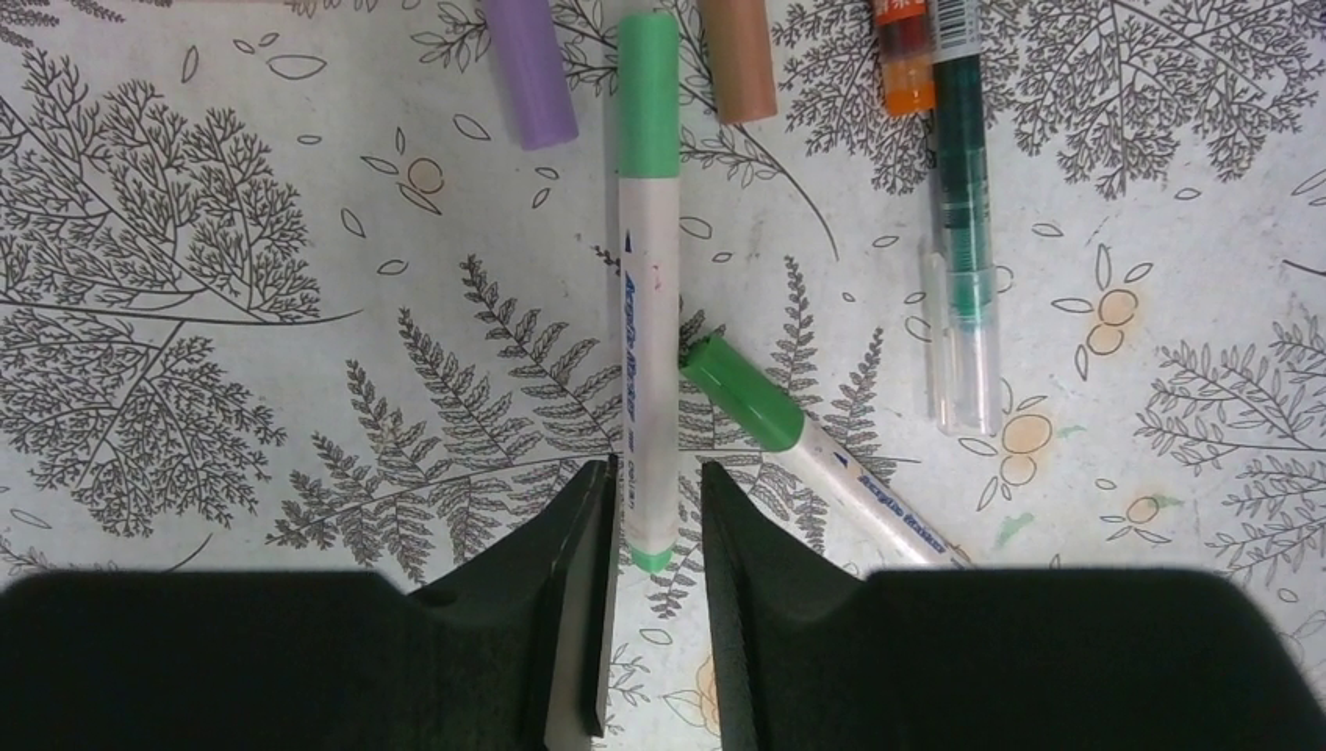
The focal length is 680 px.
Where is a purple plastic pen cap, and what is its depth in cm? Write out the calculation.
Location: (527, 47)
Edges: (504, 76), (560, 62)
Size in the image = sqrt((560 - 504)^2 + (76 - 62)^2) = 58 px
Actual size: about 1.1 cm
Depth = focal length * actual size / size in the image = 680 * 1.1 / 58 = 12.9 cm
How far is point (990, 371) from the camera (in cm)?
15.4
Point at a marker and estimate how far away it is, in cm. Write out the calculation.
Location: (734, 384)
Edges: (807, 483), (840, 446)
Size in the image = sqrt((840 - 807)^2 + (483 - 446)^2) = 50 px
Actual size: about 1.2 cm
Depth = focal length * actual size / size in the image = 680 * 1.2 / 50 = 16.3 cm
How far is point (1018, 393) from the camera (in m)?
0.166
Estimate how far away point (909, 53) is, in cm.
13.4
